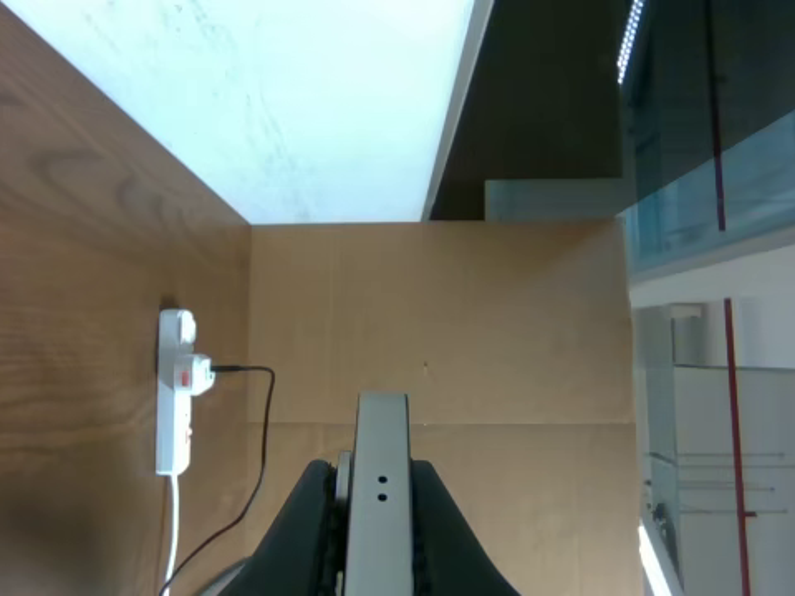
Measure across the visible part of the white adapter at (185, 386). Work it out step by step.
Physical size ≈ 20.3 cm
Edges: (184, 469), (187, 312)
Size in the image = √((187 - 184)² + (469 - 312)²) = 157 px
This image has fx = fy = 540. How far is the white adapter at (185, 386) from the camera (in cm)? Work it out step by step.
Depth = focal length · physical size / size in the image = 540 · 20.3 / 157 = 69.8 cm
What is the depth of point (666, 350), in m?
3.267
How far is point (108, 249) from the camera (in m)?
0.559
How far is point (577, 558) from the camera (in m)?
1.020
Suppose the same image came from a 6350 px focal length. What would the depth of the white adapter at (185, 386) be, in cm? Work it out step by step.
Depth = focal length · physical size / size in the image = 6350 · 20.3 / 157 = 821.1 cm
